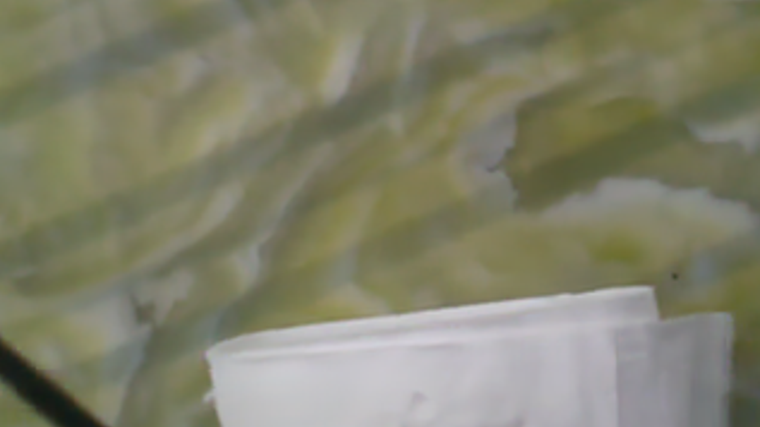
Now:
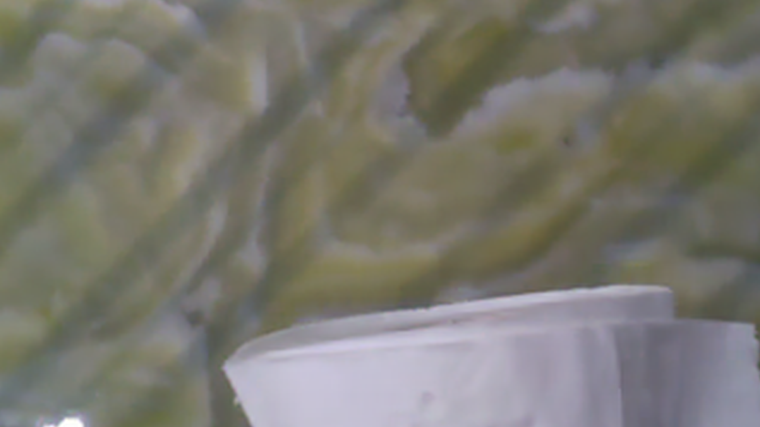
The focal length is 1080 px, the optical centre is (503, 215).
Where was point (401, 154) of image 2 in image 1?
[473, 213]
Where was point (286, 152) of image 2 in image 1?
[340, 158]
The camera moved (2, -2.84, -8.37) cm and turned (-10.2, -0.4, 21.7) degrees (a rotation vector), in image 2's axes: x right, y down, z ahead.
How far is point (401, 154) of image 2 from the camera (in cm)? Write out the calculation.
In image 1: (473, 213)
Lens distortion: small
With the camera's turn undone = (473, 213) rotated by (10.2, 0.4, -21.7) degrees = (445, 33)
Shift in y = 33 - 154 = -121 px
Pixels from centre = 33 - 215 = -182 px
Depth = (focal length * move down - pixels from centre * move ahead) / shift = (1080 * (-2.84) - (-182) * (-8.37)) / (-121) = (-3067.2 - 1523.34) / (-121) = -4590.54 / (-121) = 37.9 cm
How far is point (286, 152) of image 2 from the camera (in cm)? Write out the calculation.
In image 1: (340, 158)
Lens distortion: small
With the camera's turn undone = (340, 158) rotated by (10.2, 0.4, -21.7) degrees = (298, 31)
Shift in y = 31 - 152 = -121 px
Pixels from centre = 31 - 215 = -184 px
Depth = (focal length * move down - pixels from centre * move ahead) / shift = (1080 * (-2.84) - (-184) * (-8.37)) / (-121) = (-3067.2 - 1540.08) / (-121) = -4607.28 / (-121) = 38.1 cm
